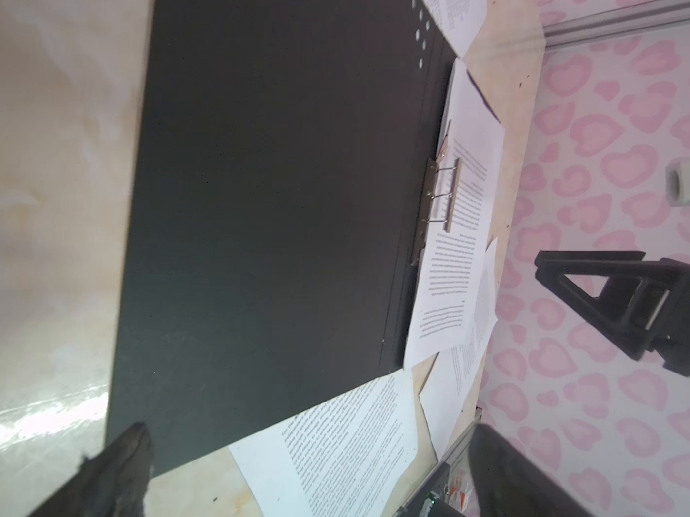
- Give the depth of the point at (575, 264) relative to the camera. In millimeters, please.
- 274mm
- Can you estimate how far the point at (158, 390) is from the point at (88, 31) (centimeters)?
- 13.8cm
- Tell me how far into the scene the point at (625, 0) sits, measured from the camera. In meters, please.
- 0.604m
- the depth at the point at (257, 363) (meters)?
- 0.193m
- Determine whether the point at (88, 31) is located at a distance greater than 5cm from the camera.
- Yes
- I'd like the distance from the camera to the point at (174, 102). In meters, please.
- 0.131m
